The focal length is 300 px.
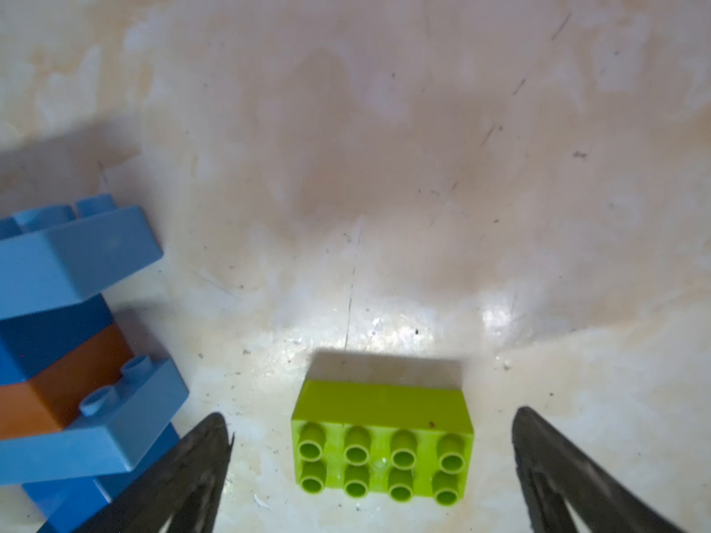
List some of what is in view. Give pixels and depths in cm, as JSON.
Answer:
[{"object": "single lime brick", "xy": [381, 443], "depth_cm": 10.9}]

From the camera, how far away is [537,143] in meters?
0.086

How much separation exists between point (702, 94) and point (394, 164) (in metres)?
0.087

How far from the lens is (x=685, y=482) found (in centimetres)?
12.3

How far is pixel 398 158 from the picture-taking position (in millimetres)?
92

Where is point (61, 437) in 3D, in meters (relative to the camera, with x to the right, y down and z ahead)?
(-0.095, 0.052, 0.104)

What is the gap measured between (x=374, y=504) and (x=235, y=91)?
174 mm

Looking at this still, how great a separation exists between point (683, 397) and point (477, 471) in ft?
0.276

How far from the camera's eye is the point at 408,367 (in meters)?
0.119

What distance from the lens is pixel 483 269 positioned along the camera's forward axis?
0.101 meters

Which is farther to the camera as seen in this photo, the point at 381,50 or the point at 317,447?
the point at 317,447

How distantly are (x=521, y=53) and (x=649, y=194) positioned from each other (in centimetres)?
5.7

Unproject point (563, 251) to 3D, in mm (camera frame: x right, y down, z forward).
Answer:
(70, -5, 96)

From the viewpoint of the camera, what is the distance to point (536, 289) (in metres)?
0.102

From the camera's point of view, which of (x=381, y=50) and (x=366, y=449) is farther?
(x=366, y=449)

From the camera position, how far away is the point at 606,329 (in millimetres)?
104

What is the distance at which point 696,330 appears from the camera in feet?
0.329
